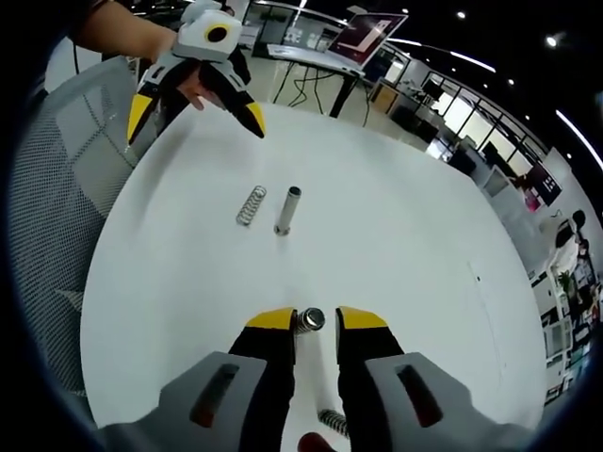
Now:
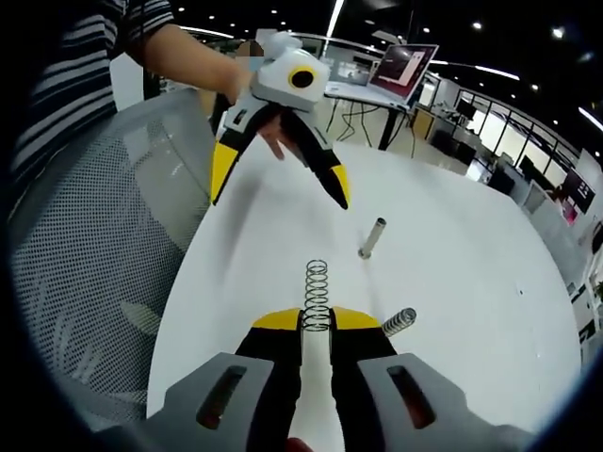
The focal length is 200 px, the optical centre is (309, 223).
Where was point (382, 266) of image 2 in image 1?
[304, 242]
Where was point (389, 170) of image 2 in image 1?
[333, 136]
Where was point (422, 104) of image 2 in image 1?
[388, 81]
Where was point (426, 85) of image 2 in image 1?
[395, 63]
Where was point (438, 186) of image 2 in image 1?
[389, 157]
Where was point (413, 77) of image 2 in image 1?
[373, 44]
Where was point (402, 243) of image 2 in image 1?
[335, 216]
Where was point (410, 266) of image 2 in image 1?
[341, 244]
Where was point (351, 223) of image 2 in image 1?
[274, 192]
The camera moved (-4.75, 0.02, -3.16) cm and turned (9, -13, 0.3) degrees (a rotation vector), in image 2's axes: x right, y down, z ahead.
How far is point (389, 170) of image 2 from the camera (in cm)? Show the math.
Match in image 1: (333, 136)
Lens distortion: too large to triangulate
Estimated depth ≈ 44.7 cm
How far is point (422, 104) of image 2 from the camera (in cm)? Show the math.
Match in image 1: (388, 81)
Lens distortion: too large to triangulate
Estimated depth ≈ 391.1 cm
